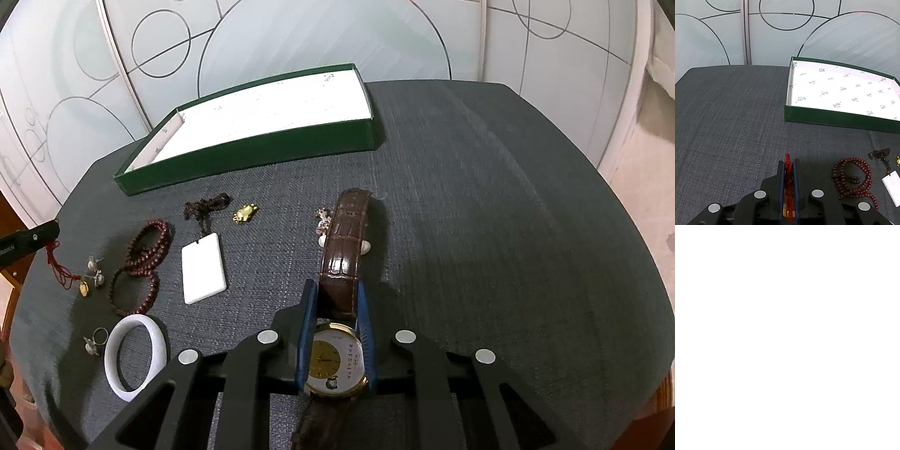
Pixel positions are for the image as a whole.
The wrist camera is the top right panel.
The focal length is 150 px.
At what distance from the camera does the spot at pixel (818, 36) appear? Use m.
0.390 m.
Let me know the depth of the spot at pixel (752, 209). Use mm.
59 mm.
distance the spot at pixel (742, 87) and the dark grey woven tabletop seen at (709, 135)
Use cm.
13.9 cm.
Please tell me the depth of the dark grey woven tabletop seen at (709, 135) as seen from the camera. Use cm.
22.5 cm.
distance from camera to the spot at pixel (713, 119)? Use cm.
25.1 cm.
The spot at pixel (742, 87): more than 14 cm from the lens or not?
Yes.
